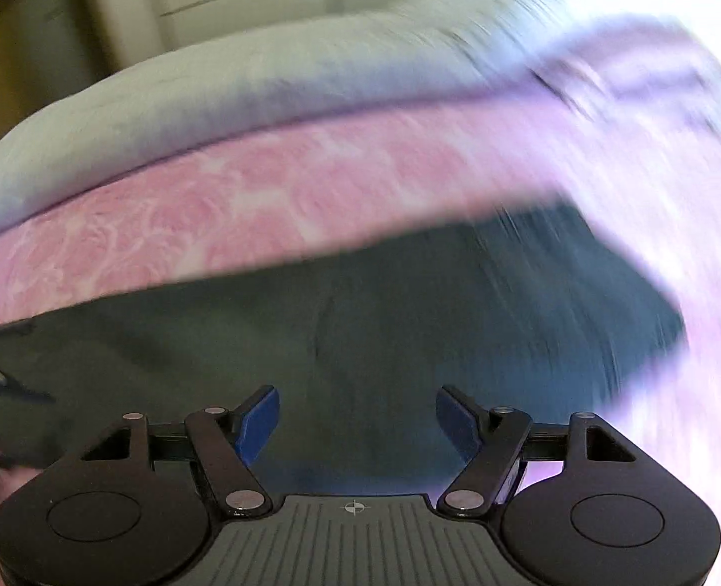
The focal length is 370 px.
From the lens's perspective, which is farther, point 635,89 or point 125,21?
point 125,21

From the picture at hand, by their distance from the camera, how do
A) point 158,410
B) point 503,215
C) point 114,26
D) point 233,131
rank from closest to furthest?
point 158,410, point 503,215, point 233,131, point 114,26

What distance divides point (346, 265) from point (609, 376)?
0.891 feet

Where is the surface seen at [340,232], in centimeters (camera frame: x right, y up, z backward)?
(-2.3, 6.8, -41.7)

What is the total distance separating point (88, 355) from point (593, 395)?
0.504 metres

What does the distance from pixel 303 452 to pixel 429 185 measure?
13.84 inches

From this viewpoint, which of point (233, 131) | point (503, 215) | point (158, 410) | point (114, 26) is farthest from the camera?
point (114, 26)

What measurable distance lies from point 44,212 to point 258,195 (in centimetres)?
50.2

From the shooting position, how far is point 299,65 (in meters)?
0.526

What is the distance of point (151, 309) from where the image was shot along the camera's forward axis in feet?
1.222

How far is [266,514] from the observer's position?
5.4cm

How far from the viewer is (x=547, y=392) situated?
0.257 metres

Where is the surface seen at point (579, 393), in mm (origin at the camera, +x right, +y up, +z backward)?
(174, -78, -251)

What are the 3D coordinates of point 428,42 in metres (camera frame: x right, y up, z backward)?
(0.120, 0.443, -0.543)

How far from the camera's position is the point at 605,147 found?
20.02 inches

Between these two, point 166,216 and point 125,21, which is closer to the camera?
point 166,216

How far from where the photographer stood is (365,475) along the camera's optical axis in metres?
0.238

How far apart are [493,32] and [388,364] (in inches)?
22.78

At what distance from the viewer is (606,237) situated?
0.379 m

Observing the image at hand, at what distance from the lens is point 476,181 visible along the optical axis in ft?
1.503

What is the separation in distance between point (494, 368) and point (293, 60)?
1.873 ft

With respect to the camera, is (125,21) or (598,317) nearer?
(598,317)

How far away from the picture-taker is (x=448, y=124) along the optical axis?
1.838 ft
